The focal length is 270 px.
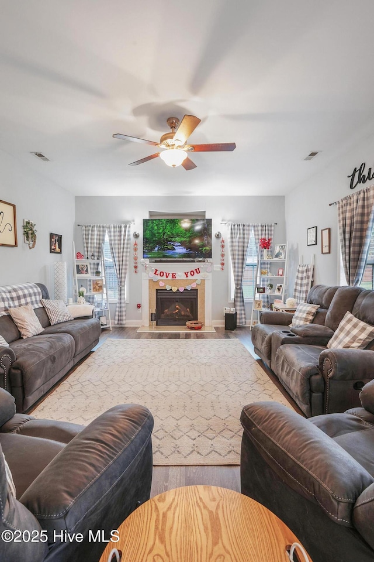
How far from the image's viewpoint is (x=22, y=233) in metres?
4.00

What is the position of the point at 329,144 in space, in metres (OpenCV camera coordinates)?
(1.73, -1.65, 3.31)

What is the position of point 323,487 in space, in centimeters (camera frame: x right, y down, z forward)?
(45, 68, 90)

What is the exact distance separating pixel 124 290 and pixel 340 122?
4574 mm

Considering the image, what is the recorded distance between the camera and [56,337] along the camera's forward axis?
10.2 feet

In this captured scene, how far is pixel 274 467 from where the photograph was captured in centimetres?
111

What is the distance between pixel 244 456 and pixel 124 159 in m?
3.68

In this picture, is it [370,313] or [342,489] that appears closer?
[342,489]

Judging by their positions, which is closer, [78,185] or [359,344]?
[359,344]

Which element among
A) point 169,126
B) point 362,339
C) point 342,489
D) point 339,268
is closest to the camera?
point 342,489

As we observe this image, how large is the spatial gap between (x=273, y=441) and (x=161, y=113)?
9.12ft

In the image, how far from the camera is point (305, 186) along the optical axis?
476 cm

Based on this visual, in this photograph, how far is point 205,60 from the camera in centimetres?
196

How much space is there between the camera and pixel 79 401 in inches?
104

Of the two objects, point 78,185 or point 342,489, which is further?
point 78,185

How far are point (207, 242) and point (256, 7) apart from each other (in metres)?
4.21

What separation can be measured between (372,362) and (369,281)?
1614 millimetres

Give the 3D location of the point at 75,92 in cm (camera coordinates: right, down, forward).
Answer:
(-94, -159, 232)

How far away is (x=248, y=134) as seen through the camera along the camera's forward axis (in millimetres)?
3049

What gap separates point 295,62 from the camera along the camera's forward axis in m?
1.99

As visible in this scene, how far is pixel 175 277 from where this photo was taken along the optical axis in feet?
19.1

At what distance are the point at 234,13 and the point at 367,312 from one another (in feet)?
8.16

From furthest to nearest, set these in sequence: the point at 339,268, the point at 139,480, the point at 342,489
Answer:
the point at 339,268
the point at 139,480
the point at 342,489
